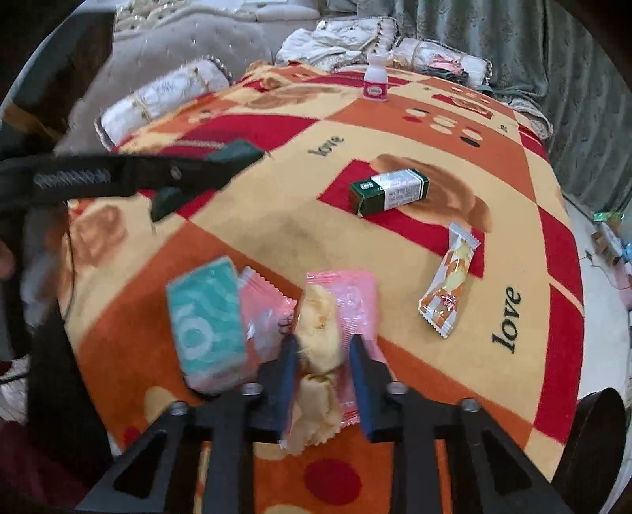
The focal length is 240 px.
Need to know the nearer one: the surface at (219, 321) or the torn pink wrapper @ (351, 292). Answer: The surface at (219, 321).
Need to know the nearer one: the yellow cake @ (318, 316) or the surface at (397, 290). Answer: The yellow cake @ (318, 316).
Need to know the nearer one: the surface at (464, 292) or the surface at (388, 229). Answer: The surface at (464, 292).
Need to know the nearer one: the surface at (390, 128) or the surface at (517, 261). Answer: The surface at (517, 261).
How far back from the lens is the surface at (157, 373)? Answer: Around 13.6cm.
